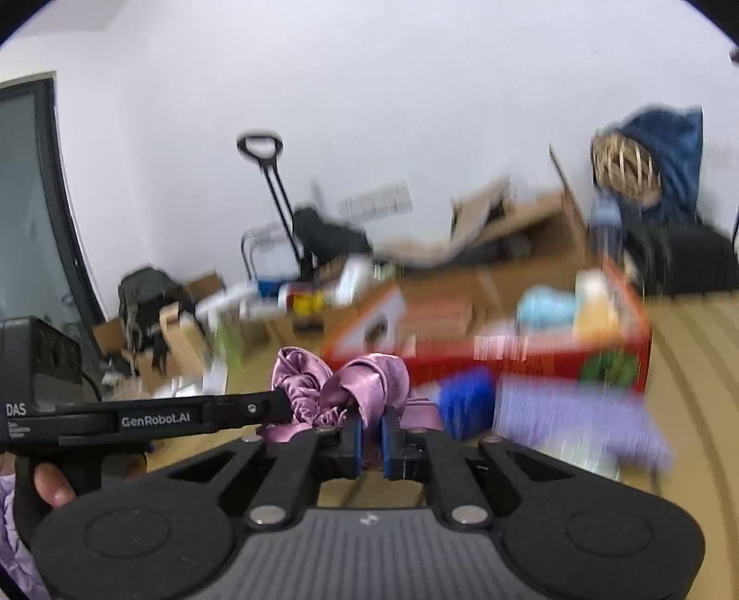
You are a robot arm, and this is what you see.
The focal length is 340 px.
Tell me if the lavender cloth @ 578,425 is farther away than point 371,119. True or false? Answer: False
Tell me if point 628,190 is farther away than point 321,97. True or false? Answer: False
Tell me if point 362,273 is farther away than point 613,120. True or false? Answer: False
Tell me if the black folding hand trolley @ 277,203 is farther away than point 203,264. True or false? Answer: False
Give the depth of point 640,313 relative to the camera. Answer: About 23.2 centimetres
